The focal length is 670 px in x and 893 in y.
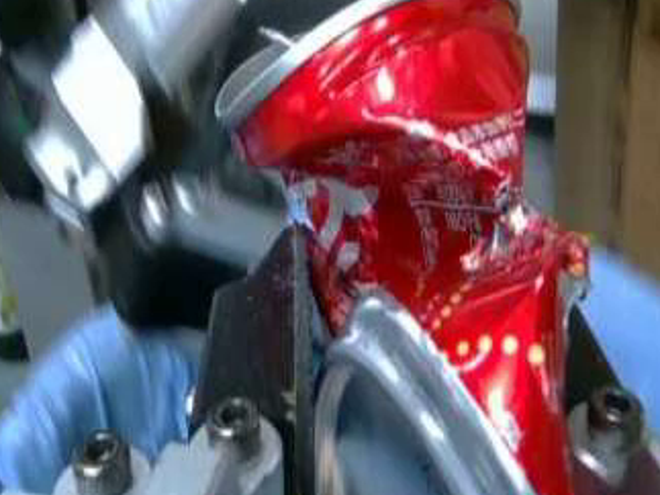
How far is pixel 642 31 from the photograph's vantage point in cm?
59.3

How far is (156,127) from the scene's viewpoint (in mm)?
203

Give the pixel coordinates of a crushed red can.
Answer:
(426,223)

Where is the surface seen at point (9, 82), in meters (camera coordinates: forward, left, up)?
(0.203, 0.100, 0.038)

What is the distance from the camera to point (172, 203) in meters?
0.191

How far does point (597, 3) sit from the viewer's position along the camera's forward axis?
686 millimetres

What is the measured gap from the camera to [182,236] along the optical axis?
18.9 cm

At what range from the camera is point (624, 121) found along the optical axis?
646mm

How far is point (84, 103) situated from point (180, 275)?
4.7cm

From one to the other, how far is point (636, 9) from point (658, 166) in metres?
0.107

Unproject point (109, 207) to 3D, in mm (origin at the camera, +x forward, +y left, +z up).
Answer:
(197, 66, 9)

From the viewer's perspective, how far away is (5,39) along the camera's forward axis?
0.204 metres

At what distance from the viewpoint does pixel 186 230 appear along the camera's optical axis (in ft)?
0.622
